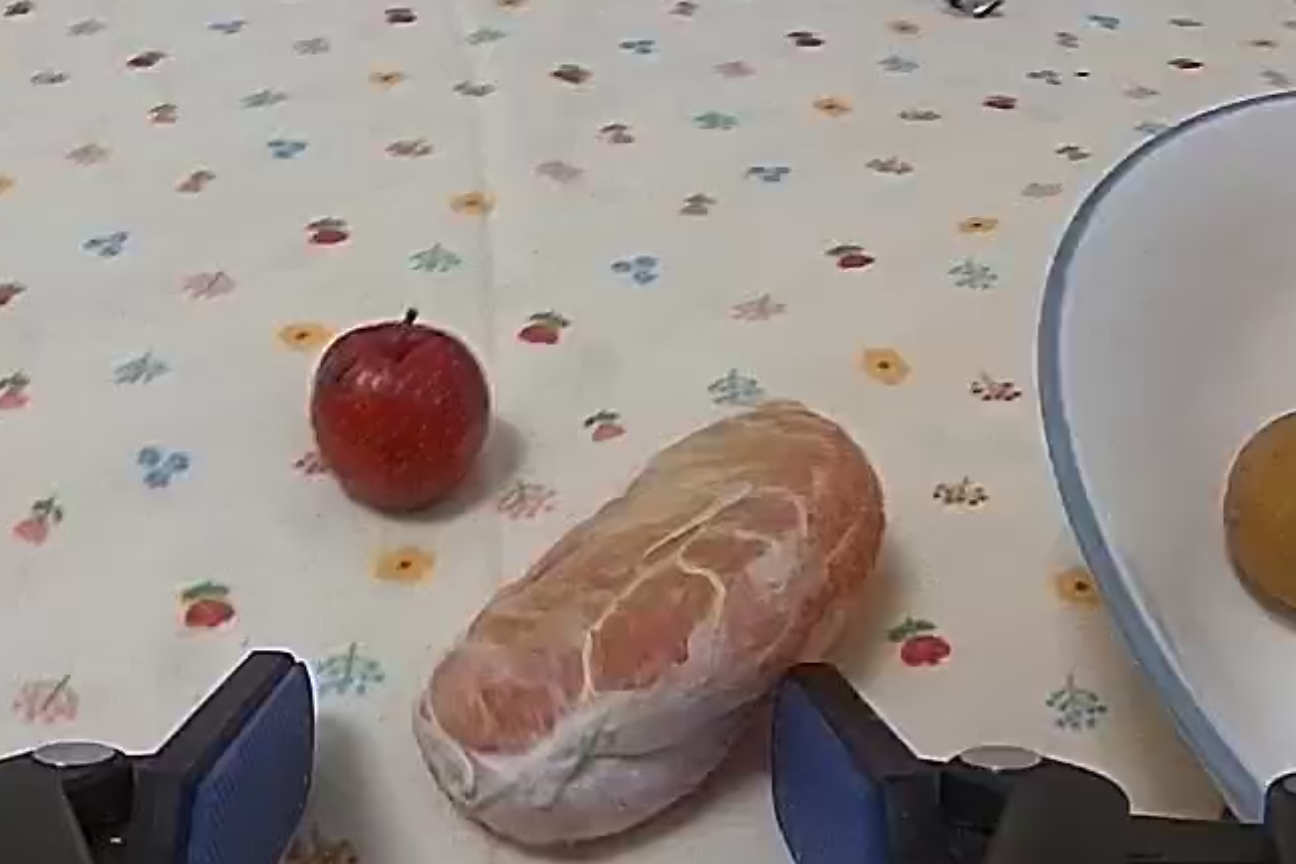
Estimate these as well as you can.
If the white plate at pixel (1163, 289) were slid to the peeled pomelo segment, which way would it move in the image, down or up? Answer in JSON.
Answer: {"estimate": "down"}
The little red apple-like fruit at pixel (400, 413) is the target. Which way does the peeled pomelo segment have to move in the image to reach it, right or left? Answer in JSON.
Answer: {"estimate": "left"}
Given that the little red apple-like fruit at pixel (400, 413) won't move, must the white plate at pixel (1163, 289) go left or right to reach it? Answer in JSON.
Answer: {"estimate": "left"}
